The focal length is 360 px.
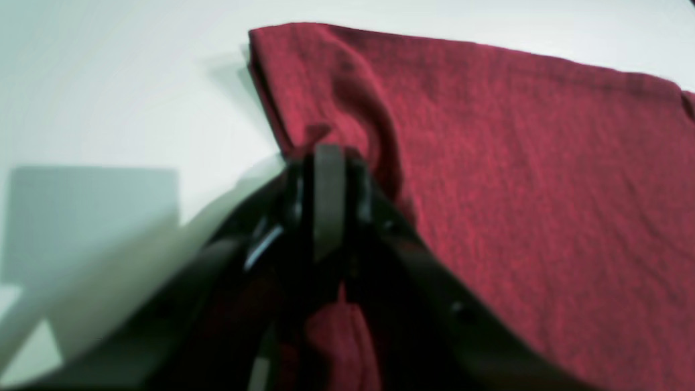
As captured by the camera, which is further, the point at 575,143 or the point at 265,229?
the point at 575,143

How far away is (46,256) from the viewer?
105 mm

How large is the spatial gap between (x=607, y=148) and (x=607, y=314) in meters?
0.090

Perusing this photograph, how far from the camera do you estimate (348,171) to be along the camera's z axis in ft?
0.337

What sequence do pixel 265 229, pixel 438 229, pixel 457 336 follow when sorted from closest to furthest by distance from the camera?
pixel 457 336
pixel 265 229
pixel 438 229

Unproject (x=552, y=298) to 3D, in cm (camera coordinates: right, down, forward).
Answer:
(8.8, 4.4, 16.3)

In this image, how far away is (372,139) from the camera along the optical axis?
0.148m

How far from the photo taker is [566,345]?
0.518 feet

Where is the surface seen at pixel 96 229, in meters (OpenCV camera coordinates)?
(-0.080, 0.011, 0.111)

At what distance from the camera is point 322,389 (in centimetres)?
11.1

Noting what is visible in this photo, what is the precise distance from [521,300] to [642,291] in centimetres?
6.6

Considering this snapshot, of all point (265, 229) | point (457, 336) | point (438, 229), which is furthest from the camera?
point (438, 229)

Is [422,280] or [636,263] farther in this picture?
[636,263]

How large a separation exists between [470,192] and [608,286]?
7.6 cm

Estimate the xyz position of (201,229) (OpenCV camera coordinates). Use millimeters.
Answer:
(-49, 11, 118)

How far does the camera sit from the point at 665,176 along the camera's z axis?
208 millimetres

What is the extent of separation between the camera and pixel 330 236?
0.323 ft

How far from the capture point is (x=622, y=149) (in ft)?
0.680

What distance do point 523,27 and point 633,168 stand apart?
0.317ft

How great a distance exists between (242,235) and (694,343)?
21.3 centimetres

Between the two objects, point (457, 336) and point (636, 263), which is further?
point (636, 263)

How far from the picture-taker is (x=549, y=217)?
6.93 inches
